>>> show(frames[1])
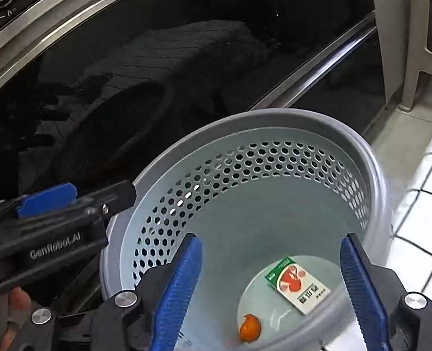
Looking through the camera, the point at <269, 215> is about 0.411 m away.
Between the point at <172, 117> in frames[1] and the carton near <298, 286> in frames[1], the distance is 0.297 m.
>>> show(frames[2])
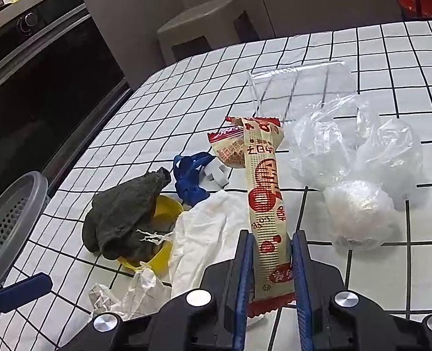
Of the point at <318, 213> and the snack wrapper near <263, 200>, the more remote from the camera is the point at <318, 213>.
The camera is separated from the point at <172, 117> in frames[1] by 0.400 m.
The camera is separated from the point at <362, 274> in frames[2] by 0.161 m.
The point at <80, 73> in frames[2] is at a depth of 0.782 m.
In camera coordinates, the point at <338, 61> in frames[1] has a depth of 0.557 m.
